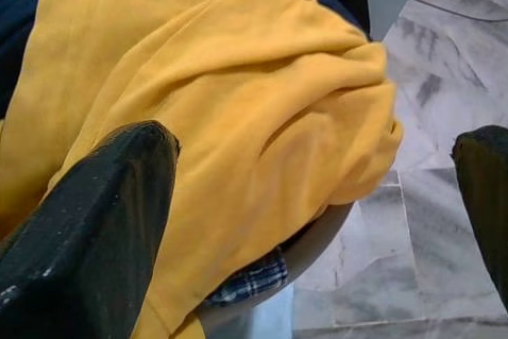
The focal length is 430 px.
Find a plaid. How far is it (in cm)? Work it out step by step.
Pixel: (267, 273)
Edges: (216, 305), (284, 263)
Size in the image = √((284 − 216)² + (305 − 263)²) = 80 px
Real size ≈ 4.2 cm
Distance from the camera = focal length × real size ÷ size in the image = 430 × 4.2 ÷ 80 = 22.6 cm
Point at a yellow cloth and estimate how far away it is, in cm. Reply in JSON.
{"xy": [210, 43], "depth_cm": 20.0}
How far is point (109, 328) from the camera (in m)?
0.069
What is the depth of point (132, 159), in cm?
7.6
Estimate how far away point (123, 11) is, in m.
0.202
